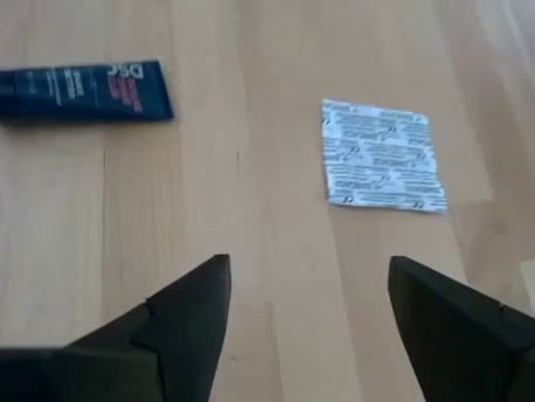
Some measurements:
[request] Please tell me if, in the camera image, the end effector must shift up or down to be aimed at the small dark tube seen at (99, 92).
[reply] up
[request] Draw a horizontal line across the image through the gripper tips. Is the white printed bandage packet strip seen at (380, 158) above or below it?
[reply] above
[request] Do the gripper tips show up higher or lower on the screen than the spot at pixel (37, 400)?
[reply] higher
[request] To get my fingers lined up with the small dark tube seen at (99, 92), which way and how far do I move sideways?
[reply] left by 11.8 cm
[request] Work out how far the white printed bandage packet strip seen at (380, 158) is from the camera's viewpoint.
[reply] about 27.9 cm
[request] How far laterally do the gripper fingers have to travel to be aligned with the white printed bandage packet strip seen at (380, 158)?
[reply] right by 6.4 cm
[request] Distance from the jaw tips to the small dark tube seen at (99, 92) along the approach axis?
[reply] about 14.1 cm
